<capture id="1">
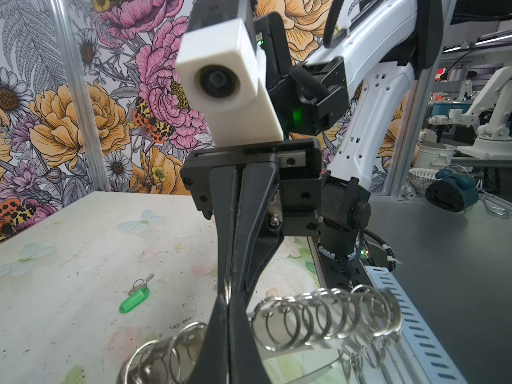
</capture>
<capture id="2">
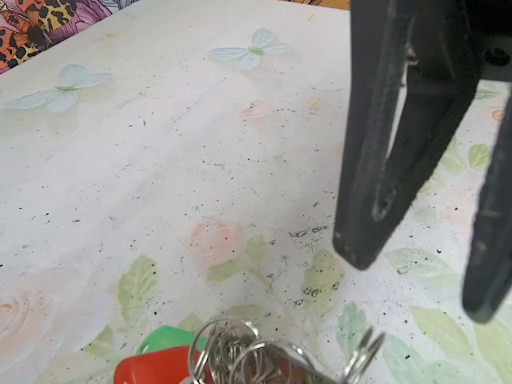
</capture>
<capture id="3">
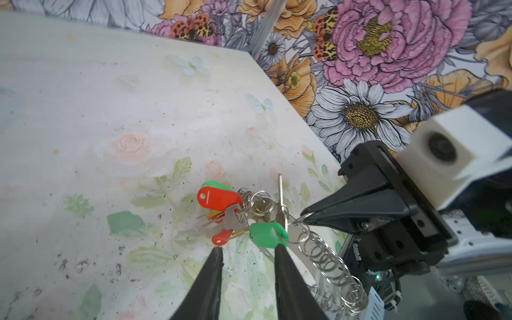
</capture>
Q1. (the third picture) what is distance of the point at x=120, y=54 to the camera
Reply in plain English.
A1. Maybe 410 mm.

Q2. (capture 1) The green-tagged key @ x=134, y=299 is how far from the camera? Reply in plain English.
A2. It's about 330 mm away.

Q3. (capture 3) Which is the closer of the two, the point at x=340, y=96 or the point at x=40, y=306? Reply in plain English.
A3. The point at x=40, y=306 is the nearer one.

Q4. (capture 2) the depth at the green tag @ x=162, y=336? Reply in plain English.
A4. It's about 284 mm away.

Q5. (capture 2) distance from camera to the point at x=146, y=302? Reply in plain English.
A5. Around 306 mm.

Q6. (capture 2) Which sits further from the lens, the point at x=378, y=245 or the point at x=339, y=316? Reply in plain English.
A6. It's the point at x=339, y=316.

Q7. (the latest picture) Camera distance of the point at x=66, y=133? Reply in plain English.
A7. The point at x=66, y=133 sits about 268 mm away.

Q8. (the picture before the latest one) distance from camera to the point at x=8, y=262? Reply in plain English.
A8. 357 mm, roughly.

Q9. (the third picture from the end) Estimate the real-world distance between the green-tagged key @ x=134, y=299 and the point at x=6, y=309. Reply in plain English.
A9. Around 203 mm, point to point.

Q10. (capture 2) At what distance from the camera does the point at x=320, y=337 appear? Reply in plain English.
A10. Estimated at 261 mm.

